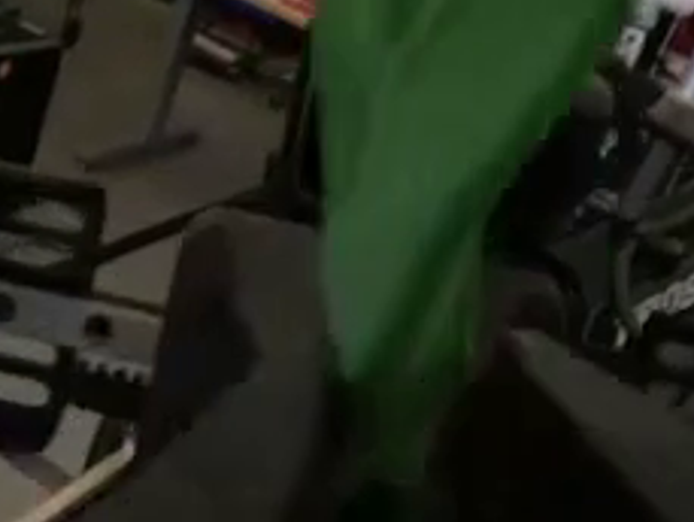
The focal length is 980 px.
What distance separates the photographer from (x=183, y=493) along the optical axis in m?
0.07

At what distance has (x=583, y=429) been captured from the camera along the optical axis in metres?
0.08

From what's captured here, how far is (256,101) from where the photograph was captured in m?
4.62

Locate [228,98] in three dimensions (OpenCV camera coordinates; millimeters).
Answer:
(-549, -754, 4511)

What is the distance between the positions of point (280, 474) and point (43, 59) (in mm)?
2647

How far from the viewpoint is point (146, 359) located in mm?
202

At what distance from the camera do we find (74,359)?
0.20 metres

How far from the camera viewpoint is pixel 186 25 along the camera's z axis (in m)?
3.54

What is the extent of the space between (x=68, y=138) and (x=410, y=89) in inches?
138.15

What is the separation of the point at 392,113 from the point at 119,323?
120 millimetres

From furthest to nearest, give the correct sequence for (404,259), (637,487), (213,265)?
(213,265) > (404,259) > (637,487)

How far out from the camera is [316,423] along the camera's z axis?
83 mm

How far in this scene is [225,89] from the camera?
15.024 ft

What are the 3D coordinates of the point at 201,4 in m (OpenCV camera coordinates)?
(-0.526, -0.925, 3.490)

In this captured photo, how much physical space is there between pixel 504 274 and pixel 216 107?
4219 millimetres

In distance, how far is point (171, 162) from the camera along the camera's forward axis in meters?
3.60

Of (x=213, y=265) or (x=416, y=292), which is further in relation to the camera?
(x=213, y=265)

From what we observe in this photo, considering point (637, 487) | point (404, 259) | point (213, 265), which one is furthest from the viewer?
point (213, 265)

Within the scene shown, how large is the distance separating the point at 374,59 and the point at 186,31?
362.6 centimetres

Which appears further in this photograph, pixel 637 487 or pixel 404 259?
pixel 404 259

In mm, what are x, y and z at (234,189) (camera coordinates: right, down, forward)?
(-416, -266, 3619)
